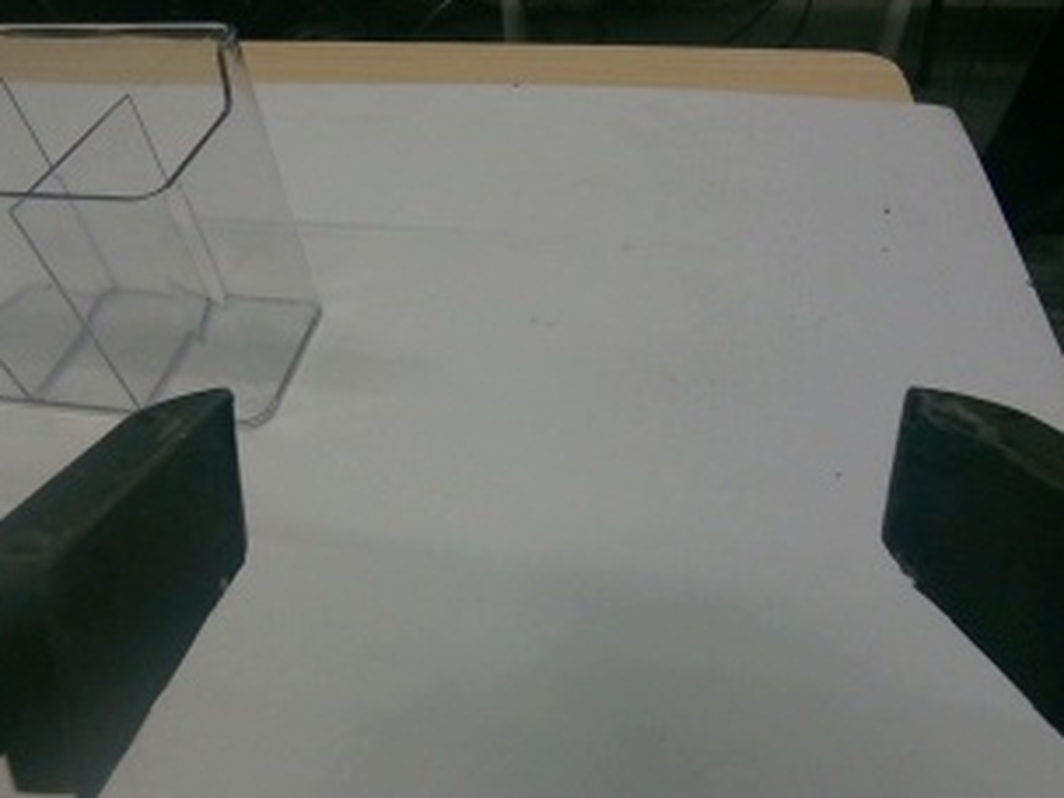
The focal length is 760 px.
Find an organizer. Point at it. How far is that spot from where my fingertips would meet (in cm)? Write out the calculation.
Where the fingertips would meet: pixel (552, 421), depth ≈ 11.2 cm
Organizer: pixel (134, 218), depth ≈ 21.8 cm
Ahead = object depth − fingertip depth = 21.8 − 11.2 = 10.6 cm
Right of the fingertips ≈ -11.1 cm
Down from the fingertips ≈ -5.2 cm
Straight-line distance = √(ahead² + right² + down²) = √(10.6² + (-11.1)² + (-5.2)²) = 16.2 cm
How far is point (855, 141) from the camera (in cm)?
32.6
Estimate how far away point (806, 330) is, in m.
0.255
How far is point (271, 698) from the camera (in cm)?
18.4
